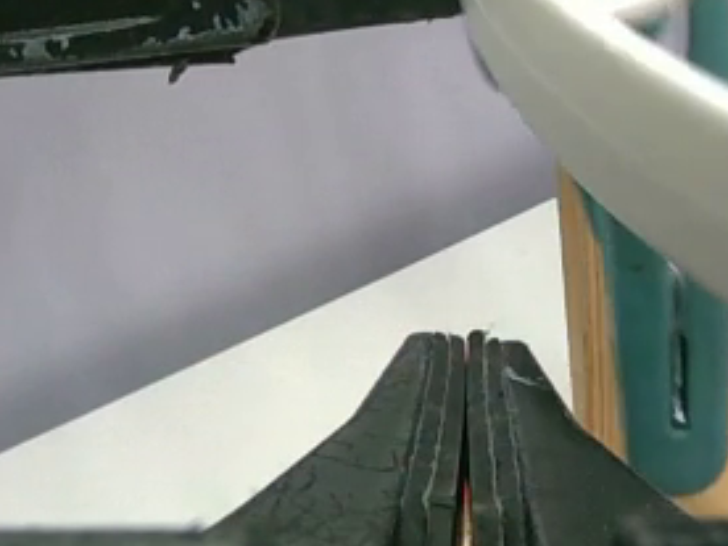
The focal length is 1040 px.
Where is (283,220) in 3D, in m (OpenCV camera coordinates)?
(-0.057, -0.039, 0.768)

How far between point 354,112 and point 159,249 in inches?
6.58

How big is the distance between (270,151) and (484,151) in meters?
0.174

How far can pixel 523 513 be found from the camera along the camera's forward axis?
0.274 feet

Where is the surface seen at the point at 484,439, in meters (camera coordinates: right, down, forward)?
(0.012, 0.016, 0.103)

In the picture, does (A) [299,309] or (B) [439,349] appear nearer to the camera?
(B) [439,349]

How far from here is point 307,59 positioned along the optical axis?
2.344 ft

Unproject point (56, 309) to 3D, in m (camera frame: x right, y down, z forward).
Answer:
(-0.207, 0.024, 0.734)

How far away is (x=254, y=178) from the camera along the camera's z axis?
742 millimetres

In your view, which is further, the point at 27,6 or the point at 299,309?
the point at 299,309

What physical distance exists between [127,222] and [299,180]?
0.122 m

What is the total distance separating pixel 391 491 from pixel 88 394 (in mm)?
719

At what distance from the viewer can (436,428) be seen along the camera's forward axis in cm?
10.2

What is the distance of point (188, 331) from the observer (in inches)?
30.79

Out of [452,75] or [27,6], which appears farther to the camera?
[452,75]

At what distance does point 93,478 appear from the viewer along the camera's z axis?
2.282ft

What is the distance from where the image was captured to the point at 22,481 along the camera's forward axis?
27.89 inches

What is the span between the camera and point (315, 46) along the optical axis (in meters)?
0.710

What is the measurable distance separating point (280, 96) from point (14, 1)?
60.1cm

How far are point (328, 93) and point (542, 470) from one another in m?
0.659

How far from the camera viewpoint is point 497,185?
82.9cm
